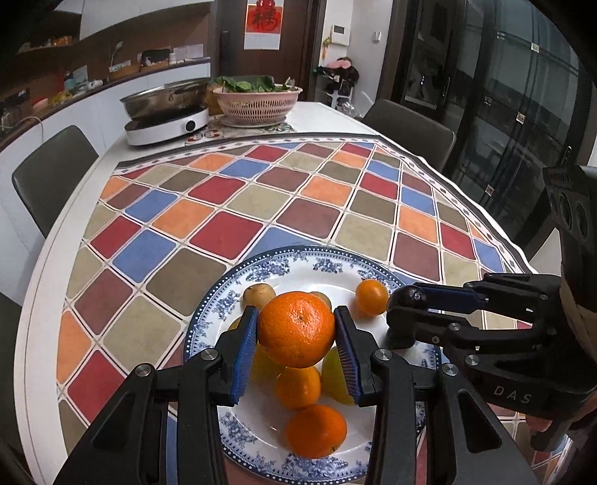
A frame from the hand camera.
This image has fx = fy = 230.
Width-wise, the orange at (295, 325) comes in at 37 mm.
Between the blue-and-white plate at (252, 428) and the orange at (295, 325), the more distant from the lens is the blue-and-white plate.
